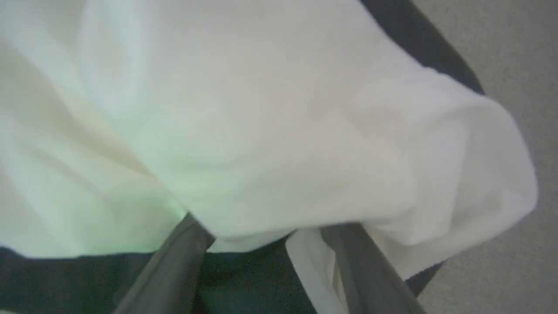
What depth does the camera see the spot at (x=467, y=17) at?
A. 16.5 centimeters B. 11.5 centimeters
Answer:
A
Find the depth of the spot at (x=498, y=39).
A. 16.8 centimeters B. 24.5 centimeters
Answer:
A
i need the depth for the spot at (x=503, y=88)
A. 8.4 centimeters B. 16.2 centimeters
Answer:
B
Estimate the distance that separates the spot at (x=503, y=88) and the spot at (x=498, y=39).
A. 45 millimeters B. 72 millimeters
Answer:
A
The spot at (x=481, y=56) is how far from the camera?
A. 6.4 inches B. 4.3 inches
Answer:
A
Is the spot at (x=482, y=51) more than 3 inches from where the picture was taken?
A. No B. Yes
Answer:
B
